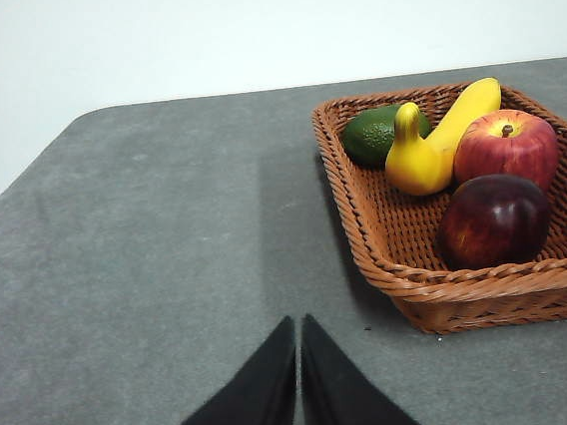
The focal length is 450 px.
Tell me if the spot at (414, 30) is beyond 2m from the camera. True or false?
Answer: False.
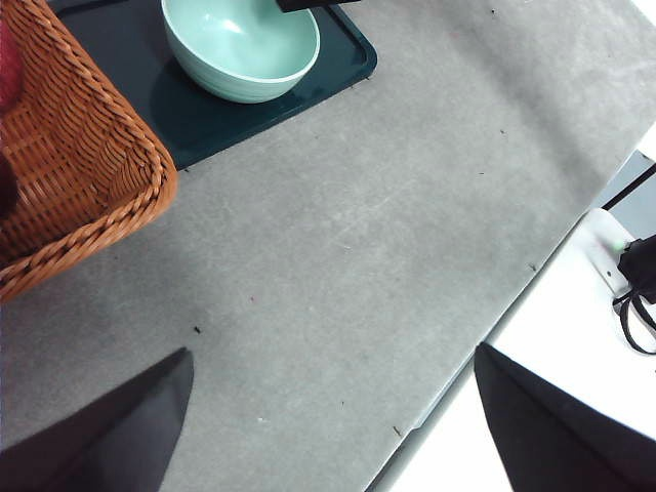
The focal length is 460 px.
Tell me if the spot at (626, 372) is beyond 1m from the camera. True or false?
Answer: False.
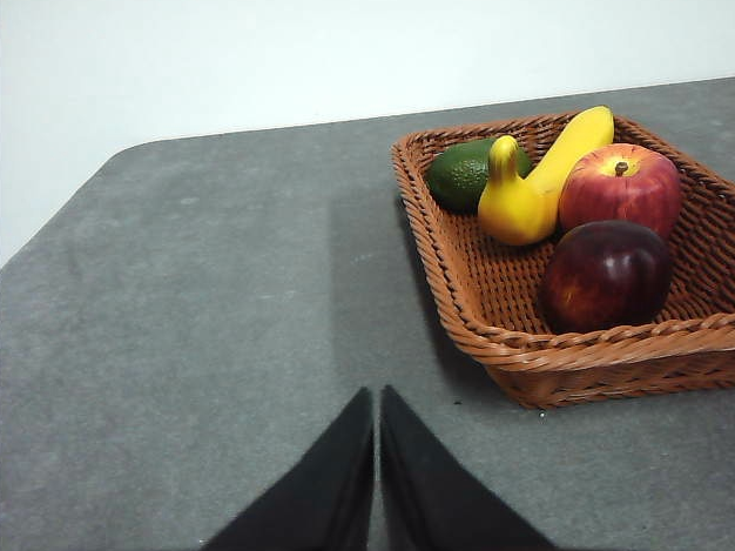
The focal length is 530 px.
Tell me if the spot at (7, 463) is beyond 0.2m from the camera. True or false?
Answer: True.
